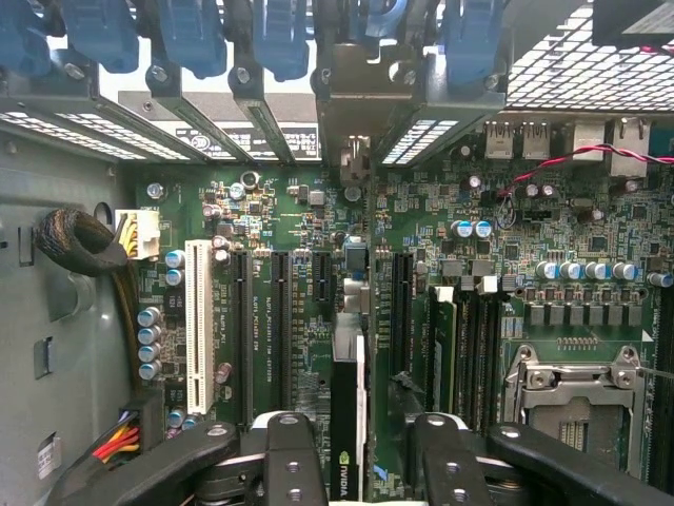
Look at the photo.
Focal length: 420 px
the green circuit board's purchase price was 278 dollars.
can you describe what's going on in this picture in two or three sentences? this is a look inside an open computer case, with a green circuit board full of slots, capacitors and connectors. blue plastic clips line the top, and a metal-framed socket sits on the right. black gripper fingers reach in from the bottom edge.
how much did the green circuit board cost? the green circuit board cost 278 dollars.
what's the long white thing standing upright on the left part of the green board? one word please slot
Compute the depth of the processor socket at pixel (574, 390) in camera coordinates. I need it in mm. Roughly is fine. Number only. 215
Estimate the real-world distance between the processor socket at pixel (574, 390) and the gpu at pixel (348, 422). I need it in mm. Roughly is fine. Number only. 143
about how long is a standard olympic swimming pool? an olympic swimming pool is 50 meters long.
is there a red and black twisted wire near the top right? yes, a red and black twisted wire runs across the top right.
